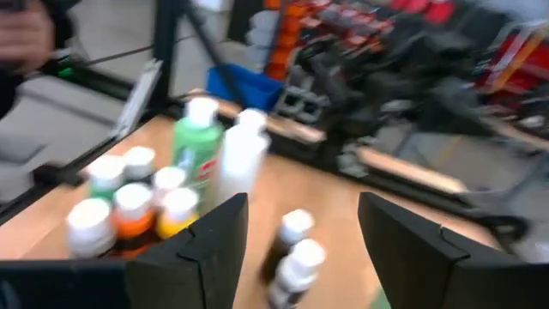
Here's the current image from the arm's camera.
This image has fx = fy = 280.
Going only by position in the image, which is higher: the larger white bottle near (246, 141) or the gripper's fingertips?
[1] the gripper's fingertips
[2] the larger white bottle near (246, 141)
[2]
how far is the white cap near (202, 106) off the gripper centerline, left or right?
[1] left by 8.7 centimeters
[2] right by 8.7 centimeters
[1]
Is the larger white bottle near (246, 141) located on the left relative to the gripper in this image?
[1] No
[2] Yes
[2]
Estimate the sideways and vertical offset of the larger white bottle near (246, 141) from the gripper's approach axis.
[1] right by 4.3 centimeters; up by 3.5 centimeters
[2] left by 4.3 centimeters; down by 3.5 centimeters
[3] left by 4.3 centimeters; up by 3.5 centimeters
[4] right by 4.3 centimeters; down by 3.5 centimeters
[2]
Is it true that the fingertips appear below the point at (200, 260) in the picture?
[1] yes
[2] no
[2]
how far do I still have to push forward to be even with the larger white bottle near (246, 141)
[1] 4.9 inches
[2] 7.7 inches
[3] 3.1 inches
[2]
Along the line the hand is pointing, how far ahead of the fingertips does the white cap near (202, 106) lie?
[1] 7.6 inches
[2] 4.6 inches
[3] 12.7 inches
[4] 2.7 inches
[1]
